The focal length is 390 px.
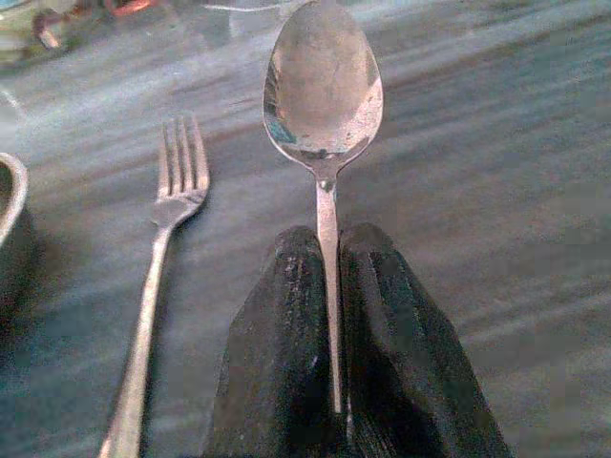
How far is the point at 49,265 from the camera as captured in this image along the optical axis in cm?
15.1

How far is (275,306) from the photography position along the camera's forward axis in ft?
0.217

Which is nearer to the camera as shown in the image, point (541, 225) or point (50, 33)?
point (541, 225)

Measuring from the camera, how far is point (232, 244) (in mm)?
134

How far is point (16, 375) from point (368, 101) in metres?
0.141

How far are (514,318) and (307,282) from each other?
5.6cm

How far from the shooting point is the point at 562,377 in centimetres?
8.2

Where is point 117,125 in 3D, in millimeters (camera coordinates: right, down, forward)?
(-113, -57, 229)

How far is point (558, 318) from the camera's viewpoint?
90mm

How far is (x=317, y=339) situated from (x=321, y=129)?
0.260ft

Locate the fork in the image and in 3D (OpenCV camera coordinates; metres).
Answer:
[154, 287], at (-0.050, 0.022, 0.127)

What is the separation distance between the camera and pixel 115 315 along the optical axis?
0.126 m

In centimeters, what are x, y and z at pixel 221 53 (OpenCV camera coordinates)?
(-5.9, -11.6, 26.6)

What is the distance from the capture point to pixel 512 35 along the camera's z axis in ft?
0.595

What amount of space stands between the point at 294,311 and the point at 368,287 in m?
0.016

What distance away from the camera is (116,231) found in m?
0.156

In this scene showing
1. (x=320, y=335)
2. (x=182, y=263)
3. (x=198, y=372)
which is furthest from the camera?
(x=182, y=263)

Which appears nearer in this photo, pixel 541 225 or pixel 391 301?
pixel 391 301
